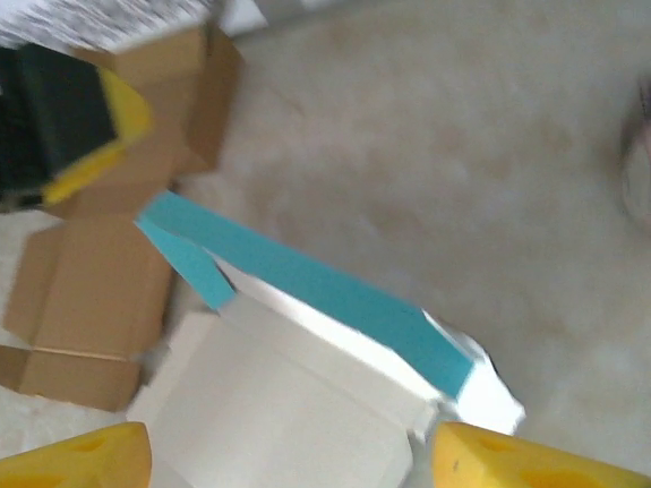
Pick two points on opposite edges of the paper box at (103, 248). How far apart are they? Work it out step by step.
Physical size: about 43.9 cm
Endpoints: (59, 399), (166, 38)
Size in pixels = sqrt((166 - 59)^2 + (399 - 38)^2) = 377 px
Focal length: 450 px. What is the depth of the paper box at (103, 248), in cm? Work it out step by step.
Depth = focal length * physical size / size in pixels = 450 * 43.9 / 377 = 52.4 cm
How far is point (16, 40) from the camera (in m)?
0.584
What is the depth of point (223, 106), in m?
0.476
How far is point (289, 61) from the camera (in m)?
0.476
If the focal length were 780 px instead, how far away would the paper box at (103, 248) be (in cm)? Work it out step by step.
Depth = focal length * physical size / size in pixels = 780 * 43.9 / 377 = 90.8 cm
